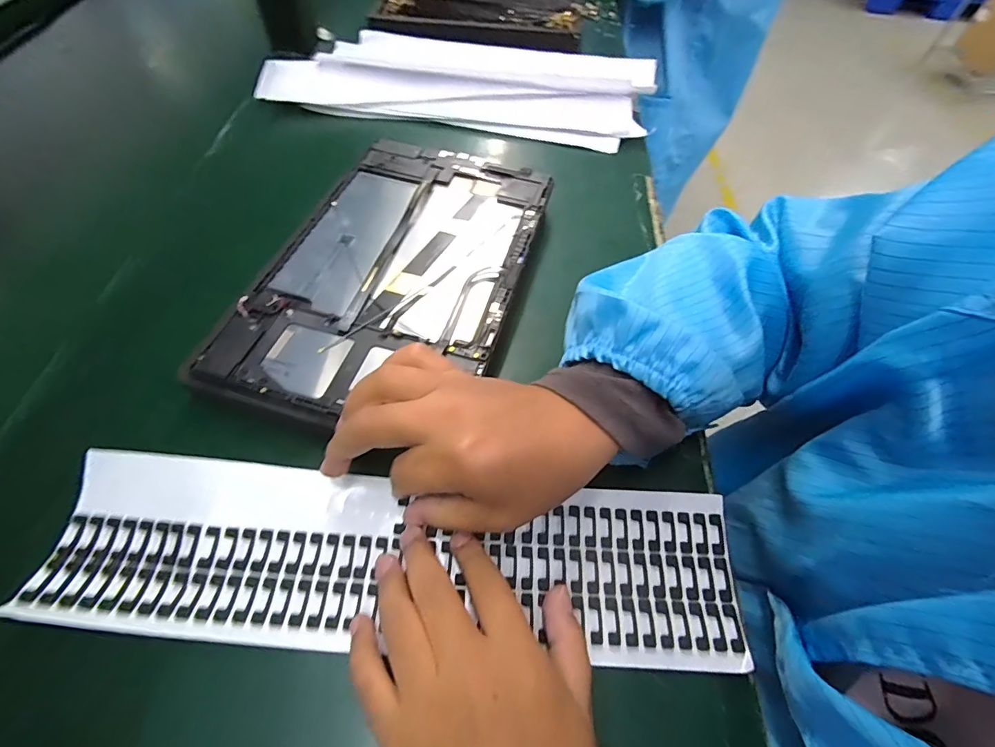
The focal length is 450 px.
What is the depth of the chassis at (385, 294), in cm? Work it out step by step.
Edge pixels: (182, 378), (550, 179)
Actual span: about 28.1 cm
Span in the image = sqrt((550 - 182)^2 + (378 - 179)^2) = 418 px
Depth = focal length * actual span / span in the image = 450 * 28.1 / 418 = 30.3 cm
